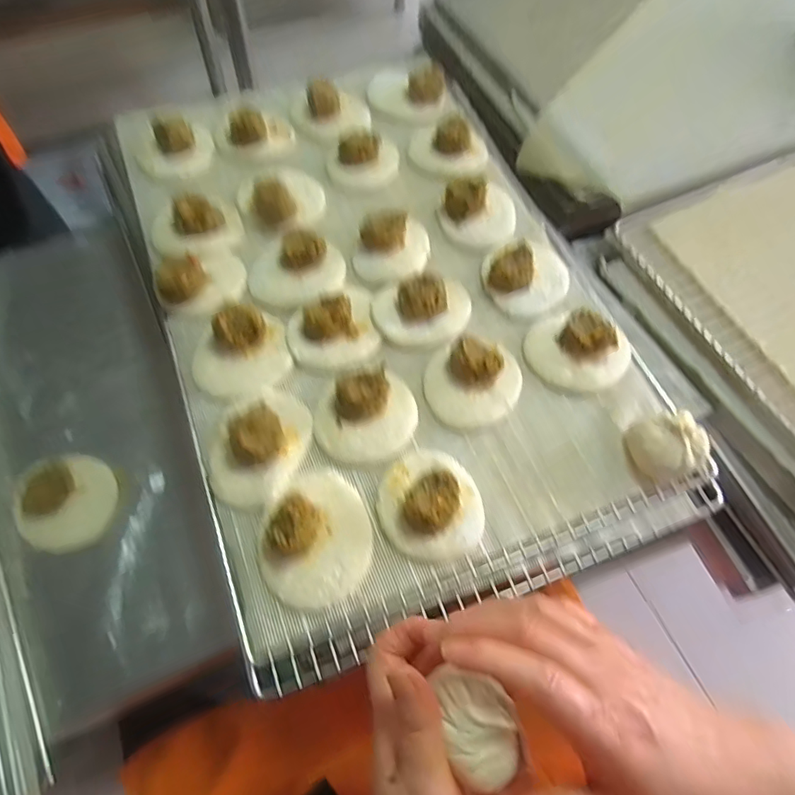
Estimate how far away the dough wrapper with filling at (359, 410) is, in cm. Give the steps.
Opposite edges: (314, 416), (418, 416)
True size ≈ 8.5 cm
Apparent size = 418 - 314 = 104 px
Focal length ≈ 540 px
Distance from the camera = focal length × true size / apparent size = 540 × 8.5 / 104 = 44.1 cm
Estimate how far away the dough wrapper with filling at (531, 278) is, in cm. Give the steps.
Opposite edges: (481, 278), (570, 278)
True size ≈ 8.5 cm
Apparent size = 570 - 481 = 89 px
Distance from the camera = focal length × true size / apparent size = 540 × 8.5 / 89 = 51.6 cm
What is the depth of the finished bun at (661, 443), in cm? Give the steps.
Opposite edges: (628, 458), (707, 433)
True size ≈ 6.6 cm
Apparent size = √((707 - 628)² + (458 - 433)²) = 83 px
Distance from the camera = focal length × true size / apparent size = 540 × 6.6 / 83 = 42.9 cm
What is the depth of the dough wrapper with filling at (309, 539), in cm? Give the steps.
Opposite edges: (318, 469), (318, 611)
True size ≈ 10.3 cm
Apparent size = 611 - 469 = 142 px
Distance from the camera = focal length × true size / apparent size = 540 × 10.3 / 142 = 39.2 cm
